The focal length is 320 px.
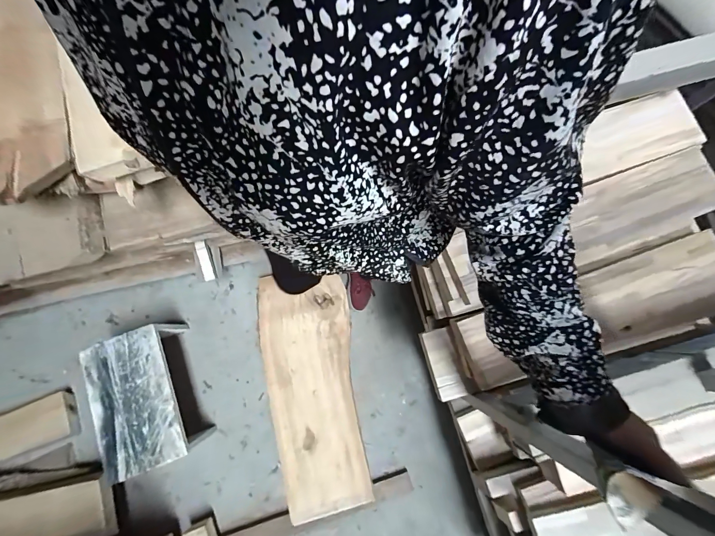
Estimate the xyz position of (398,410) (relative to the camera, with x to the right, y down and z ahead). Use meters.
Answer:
(0.147, 0.516, 1.165)

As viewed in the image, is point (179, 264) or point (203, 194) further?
point (179, 264)

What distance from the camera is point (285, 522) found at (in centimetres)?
105.1

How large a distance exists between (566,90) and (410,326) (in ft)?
3.83

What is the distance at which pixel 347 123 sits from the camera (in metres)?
0.17

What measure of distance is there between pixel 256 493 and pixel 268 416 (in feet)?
0.85

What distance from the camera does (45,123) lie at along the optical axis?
705 millimetres

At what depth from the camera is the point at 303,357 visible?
1.16 meters

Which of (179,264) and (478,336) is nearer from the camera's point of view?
(478,336)

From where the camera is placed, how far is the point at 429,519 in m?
1.11

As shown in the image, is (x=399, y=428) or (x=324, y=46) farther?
(x=399, y=428)

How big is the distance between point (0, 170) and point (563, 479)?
1.32m

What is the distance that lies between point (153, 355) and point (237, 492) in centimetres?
57.7

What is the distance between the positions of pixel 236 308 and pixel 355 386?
0.55 meters

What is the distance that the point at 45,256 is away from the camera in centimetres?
79.8

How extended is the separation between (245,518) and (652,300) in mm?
1349

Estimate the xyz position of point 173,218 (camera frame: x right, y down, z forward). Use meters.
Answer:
(-0.490, -0.131, 0.855)

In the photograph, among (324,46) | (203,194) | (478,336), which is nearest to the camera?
(324,46)

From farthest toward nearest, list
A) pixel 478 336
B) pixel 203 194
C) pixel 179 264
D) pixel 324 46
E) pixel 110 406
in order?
pixel 179 264, pixel 110 406, pixel 478 336, pixel 203 194, pixel 324 46

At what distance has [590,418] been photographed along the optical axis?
11.70 inches

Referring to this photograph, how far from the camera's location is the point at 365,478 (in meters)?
1.06

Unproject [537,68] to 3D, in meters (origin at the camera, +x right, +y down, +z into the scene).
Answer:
(0.080, -0.088, 0.142)

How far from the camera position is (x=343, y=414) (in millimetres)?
1104
